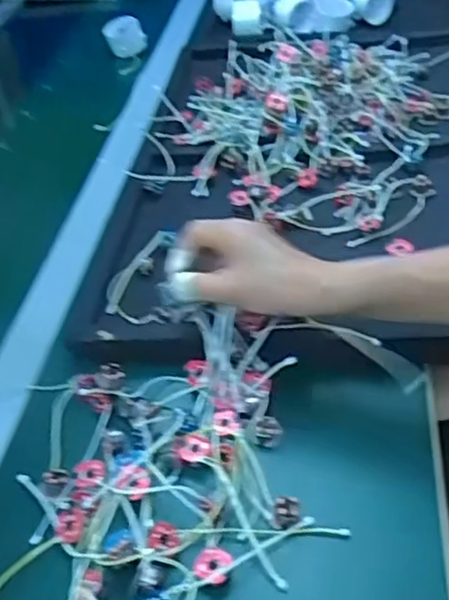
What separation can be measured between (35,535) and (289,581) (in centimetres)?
15.8

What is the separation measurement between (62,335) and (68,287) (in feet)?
0.588

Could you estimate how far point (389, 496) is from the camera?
0.462 meters

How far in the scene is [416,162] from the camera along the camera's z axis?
657 millimetres

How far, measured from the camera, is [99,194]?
0.657 meters

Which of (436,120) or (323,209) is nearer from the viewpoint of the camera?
(323,209)

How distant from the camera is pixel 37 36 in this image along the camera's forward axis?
1.284 metres

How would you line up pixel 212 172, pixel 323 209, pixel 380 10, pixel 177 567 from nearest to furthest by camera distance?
pixel 177 567 < pixel 323 209 < pixel 212 172 < pixel 380 10

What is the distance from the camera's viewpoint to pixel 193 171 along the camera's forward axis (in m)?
0.694

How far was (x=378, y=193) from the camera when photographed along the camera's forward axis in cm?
62.6

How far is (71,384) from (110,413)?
1.67 inches

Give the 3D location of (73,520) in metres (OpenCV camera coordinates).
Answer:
(-0.092, 0.134, 0.417)

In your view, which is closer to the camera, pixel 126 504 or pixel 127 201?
pixel 126 504

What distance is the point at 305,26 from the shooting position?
94.3cm

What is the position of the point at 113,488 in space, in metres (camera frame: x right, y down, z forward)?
(-0.068, 0.117, 0.422)

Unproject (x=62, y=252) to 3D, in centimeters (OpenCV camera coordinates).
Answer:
(-16.3, -4.8, 68.4)

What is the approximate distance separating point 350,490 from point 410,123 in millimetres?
425

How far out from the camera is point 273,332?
483 millimetres

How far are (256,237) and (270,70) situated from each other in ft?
1.382

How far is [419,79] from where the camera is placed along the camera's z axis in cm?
78.8

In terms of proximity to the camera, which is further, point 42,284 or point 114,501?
point 42,284

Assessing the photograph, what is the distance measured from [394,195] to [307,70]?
208 millimetres

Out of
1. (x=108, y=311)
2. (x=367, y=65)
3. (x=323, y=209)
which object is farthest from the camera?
(x=367, y=65)
